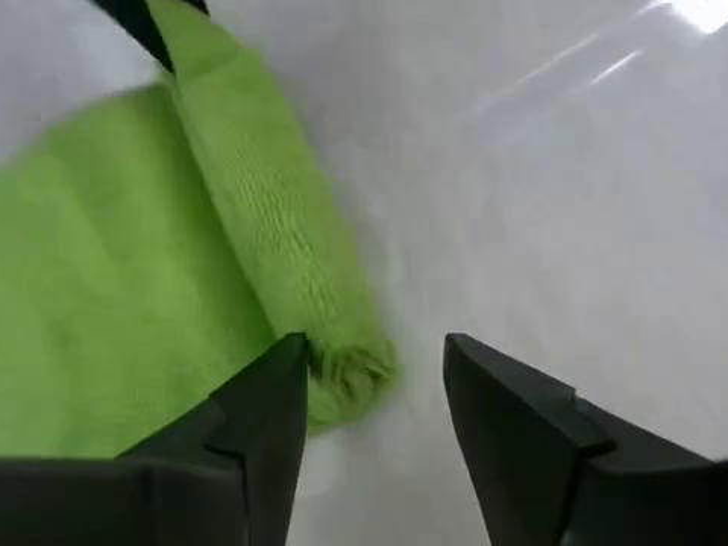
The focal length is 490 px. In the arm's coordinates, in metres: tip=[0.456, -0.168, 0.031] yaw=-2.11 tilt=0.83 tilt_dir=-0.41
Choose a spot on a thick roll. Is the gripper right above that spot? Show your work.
Thick roll: at (279, 228)
Spot straight below the gripper: (387, 389)
Error right in the picture ≈ -0.026 m
Error up in the picture ≈ 0.040 m
Picture right, in the arm's axes = (cos(yaw), sin(yaw)) = (cos(-2.11), sin(-2.11)) = (-0.513, -0.858)
Picture up, in the arm's axes = (-sin(yaw), cos(yaw)) = (0.858, -0.513)
Move = error right × picture right + error up × picture up = -0.026 × (-0.513, -0.858) + 0.040 × (0.858, -0.513) = (0.048, 0.002) m
New position = tip + move = (0.456, -0.168) + (0.048, 0.002) = (0.504, -0.166) m
Length of the move = √(0.048² + 0.002²) = 0.048 m
Lined up (within 0.02 m)? 0.048 ≥ 0.02, so no
